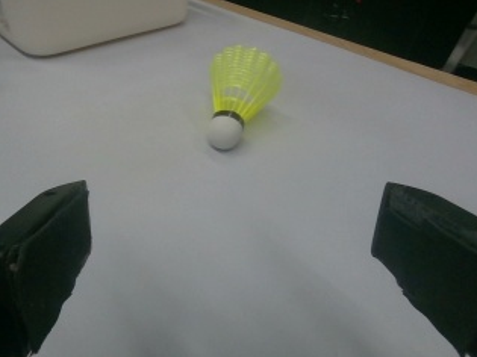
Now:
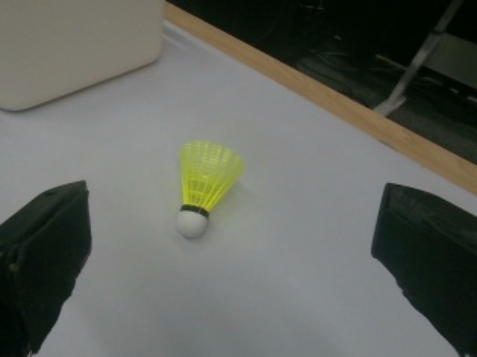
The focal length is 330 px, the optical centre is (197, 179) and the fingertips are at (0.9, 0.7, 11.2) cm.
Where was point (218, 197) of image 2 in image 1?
[254, 106]
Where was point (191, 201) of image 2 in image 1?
[224, 107]
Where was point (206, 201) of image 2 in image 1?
[241, 108]
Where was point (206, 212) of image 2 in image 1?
[241, 120]
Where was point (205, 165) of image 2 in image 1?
[238, 70]
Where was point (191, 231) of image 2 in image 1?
[223, 138]
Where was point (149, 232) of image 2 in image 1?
[177, 146]
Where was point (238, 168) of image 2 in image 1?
[275, 76]
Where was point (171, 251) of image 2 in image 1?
[200, 163]
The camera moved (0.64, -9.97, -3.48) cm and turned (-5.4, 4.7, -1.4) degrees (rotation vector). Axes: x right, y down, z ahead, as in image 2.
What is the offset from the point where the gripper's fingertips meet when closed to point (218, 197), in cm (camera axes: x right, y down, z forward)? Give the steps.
In image 1: (254, 106)
Lens distortion: small
Corrected for the turn = (254, 106) rotated by (5.4, -4.7, 1.4) degrees = (230, 75)
Parallax in y = 75 - 197 = -122 px
Pixels from centre = 75 - 179 = -104 px
Depth = (focal length · move down - pixels from centre · move ahead) / parallax = (330 · (-9.97) - (-104) · (-3.48)) / (-122) = (-3290.1 - 361.92) / (-122) = -3652.02 / (-122) = 29.9 cm
Right of the camera = (x - centre x) · depth / focal length = (218 - 197) · 29.9 / 330 = 1.9 cm
Down from the camera = (y - centre y) · depth / focal length = (197 - 179) · 29.9 / 330 = 1.6 cm
From the fingertips = (right, down, depth) - fingertips = (1.9, 1.6, 29.9) - (0.9, 0.7, 11.2) = (1.0, 0.9, 18.7) cm
Between the fingers? no
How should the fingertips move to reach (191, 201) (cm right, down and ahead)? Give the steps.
In image 1: (224, 107)
Lens distortion: small
Corrected for the turn = (224, 107) rotated by (5.4, -4.7, 1.4) degrees = (199, 74)
Parallax in y = 74 - 201 = -127 px
Pixels from centre = 74 - 179 = -105 px
Depth = (focal length · move down - pixels from centre · move ahead) / parallax = (330 · (-9.97) - (-105) · (-3.48)) / (-127) = (-3290.1 - 365.4) / (-127) = -3655.5 / (-127) = 28.8 cm
Right of the camera = (x - centre x) · depth / focal length = (191 - 197) · 28.8 / 330 = -0.5 cm
Down from the camera = (y - centre y) · depth / focal length = (201 - 179) · 28.8 / 330 = 1.9 cm
From the fingertips = (right, down, depth) - fingertips = (-0.5, 1.9, 28.8) - (0.9, 0.7, 11.2) = (-1.4, 1.2, 17.6) cm
Between the fingers? no
